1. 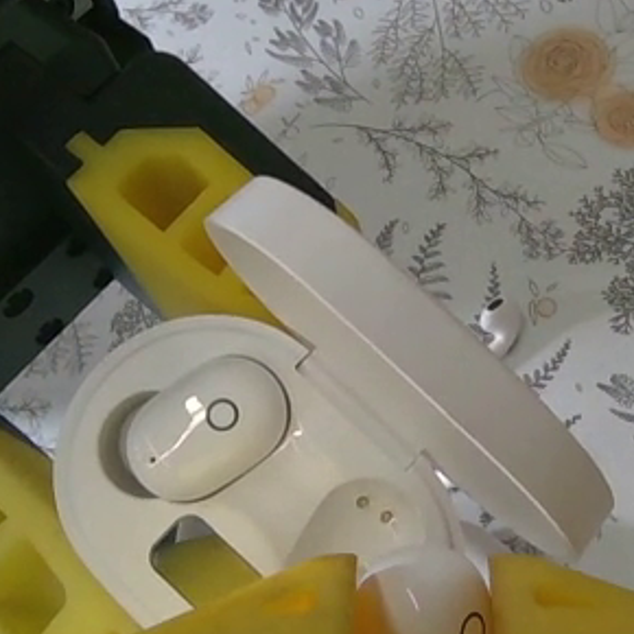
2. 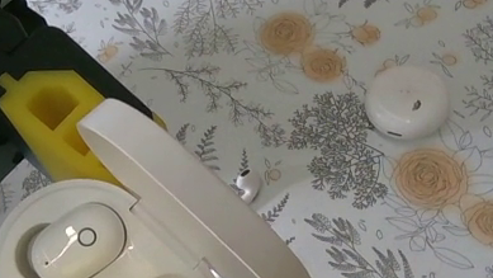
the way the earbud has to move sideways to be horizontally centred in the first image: right.
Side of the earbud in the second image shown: left.
